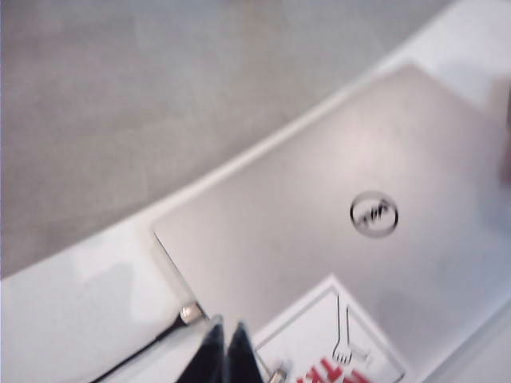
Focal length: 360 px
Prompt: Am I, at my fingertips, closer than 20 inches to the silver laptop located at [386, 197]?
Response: Yes.

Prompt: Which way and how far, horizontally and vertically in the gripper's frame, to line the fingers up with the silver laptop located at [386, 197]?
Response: 4.6 inches right and 3.1 inches down.

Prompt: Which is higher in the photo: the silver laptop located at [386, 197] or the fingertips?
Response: The silver laptop located at [386, 197].

